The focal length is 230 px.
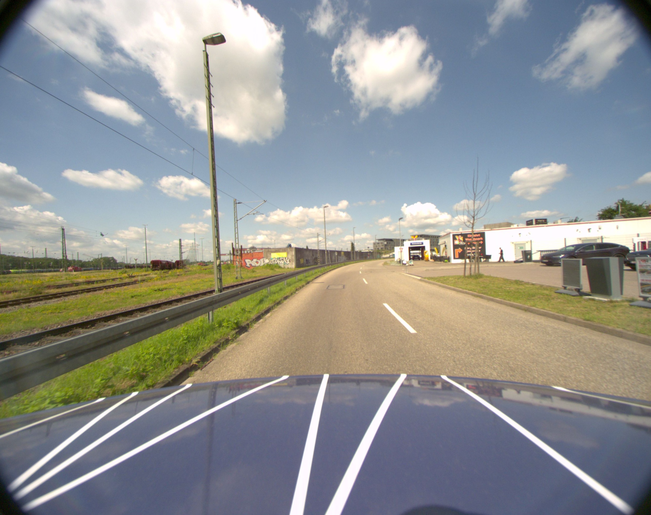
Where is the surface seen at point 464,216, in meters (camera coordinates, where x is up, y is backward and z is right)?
(2.06, -10.79, 6.48)

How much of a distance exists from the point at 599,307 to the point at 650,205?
3818cm

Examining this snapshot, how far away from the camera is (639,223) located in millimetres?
26084

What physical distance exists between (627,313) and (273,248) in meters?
42.1

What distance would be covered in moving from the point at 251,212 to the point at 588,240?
3910 cm

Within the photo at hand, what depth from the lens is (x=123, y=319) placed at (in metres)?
8.12

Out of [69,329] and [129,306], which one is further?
[129,306]

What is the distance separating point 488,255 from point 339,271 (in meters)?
20.4

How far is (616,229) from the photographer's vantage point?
26.7 metres

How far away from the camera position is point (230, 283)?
59.2ft

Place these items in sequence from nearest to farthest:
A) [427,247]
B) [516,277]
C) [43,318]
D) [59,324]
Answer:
[59,324], [43,318], [516,277], [427,247]

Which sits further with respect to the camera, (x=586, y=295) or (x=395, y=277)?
(x=395, y=277)

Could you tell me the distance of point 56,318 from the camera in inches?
331

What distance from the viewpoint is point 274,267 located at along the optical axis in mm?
37515

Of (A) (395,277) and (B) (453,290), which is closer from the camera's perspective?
(B) (453,290)

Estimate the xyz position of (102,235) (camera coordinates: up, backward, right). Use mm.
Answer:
(3114, -29673, -29119)

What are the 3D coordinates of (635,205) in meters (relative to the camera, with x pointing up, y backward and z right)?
(11.97, -49.84, 67.26)

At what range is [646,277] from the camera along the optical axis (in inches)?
206

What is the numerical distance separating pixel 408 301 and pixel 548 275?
11.8 metres

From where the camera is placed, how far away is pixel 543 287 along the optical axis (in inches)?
392

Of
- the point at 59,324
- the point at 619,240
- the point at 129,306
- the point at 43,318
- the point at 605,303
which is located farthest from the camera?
the point at 619,240

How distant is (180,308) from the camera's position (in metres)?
10.0

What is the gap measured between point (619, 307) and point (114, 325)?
1461 centimetres
